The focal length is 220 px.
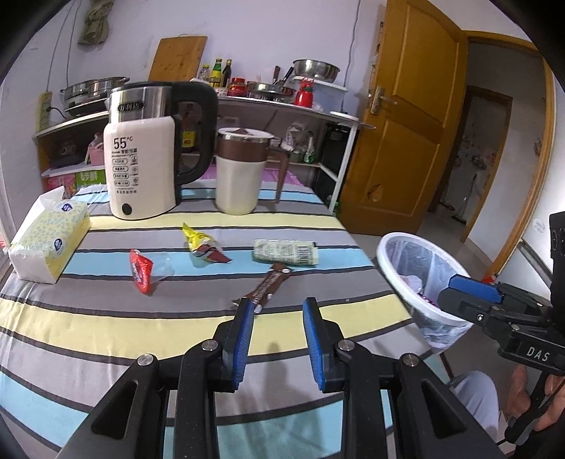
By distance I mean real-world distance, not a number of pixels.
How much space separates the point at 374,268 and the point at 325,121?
1.267 metres

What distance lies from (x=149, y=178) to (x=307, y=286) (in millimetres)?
278

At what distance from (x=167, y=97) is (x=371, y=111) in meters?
1.113

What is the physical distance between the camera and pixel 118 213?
0.938 feet

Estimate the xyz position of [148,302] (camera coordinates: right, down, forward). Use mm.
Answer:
(-135, 57, 189)

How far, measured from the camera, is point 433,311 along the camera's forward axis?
0.240m

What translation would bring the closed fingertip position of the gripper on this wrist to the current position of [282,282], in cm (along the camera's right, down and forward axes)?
(0.3, 0.7, 12.1)

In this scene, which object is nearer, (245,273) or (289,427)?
(289,427)

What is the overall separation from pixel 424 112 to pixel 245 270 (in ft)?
4.838

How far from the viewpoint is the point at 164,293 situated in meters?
0.203

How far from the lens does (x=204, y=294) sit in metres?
0.216

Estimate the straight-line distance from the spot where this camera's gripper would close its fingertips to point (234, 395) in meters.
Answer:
0.089

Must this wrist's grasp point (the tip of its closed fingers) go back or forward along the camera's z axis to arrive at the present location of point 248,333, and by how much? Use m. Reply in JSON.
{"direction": "back", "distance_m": 0.034}

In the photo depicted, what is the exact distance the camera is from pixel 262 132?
329 millimetres

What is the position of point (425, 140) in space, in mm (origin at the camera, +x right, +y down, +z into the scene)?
(966, -706, 1078)

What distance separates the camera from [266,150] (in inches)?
12.33

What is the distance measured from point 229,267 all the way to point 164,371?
0.639 ft

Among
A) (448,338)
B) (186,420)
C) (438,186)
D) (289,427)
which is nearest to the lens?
(186,420)

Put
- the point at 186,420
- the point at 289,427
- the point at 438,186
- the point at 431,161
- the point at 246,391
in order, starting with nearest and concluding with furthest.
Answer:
1. the point at 186,420
2. the point at 289,427
3. the point at 246,391
4. the point at 431,161
5. the point at 438,186

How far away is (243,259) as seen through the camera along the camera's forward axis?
0.895 ft

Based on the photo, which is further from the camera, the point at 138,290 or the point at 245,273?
the point at 245,273

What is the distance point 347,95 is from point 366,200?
2.444 ft

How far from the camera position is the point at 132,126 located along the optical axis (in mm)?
219

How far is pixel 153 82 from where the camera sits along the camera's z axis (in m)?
0.203

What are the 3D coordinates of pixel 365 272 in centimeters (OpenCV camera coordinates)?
(12.4, 3.7, 29.6)

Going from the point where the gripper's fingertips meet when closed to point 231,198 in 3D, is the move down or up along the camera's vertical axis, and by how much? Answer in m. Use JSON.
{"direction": "up", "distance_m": 0.113}

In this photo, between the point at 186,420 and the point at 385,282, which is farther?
the point at 385,282
